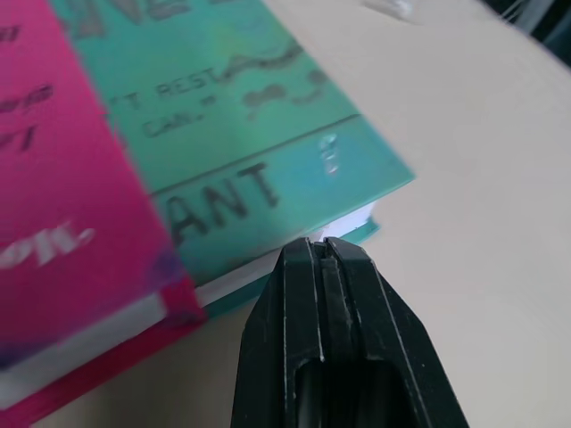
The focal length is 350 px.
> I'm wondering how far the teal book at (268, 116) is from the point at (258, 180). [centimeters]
Close to 2.6 centimeters.
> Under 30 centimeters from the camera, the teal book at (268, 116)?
yes
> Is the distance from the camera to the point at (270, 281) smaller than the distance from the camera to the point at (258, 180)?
yes
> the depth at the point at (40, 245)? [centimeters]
Roughly 8.2 centimeters.
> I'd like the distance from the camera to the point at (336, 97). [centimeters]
Somewhere near 12.4 centimeters.
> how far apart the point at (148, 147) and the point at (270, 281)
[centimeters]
It comes to 5.9 centimeters.
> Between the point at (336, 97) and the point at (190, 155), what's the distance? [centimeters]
It's about 5.6 centimeters.
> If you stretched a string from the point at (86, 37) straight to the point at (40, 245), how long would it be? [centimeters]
approx 8.2 centimeters
